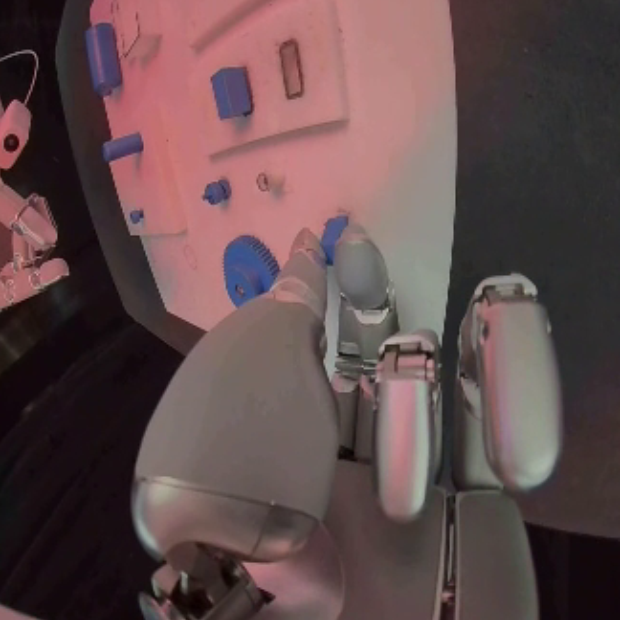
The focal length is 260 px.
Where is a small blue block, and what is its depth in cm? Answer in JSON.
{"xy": [232, 87], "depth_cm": 11.8}
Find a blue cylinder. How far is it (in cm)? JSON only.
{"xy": [131, 144], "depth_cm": 19.1}
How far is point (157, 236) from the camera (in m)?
0.276
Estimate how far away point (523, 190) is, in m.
0.086
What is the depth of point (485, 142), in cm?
8.8
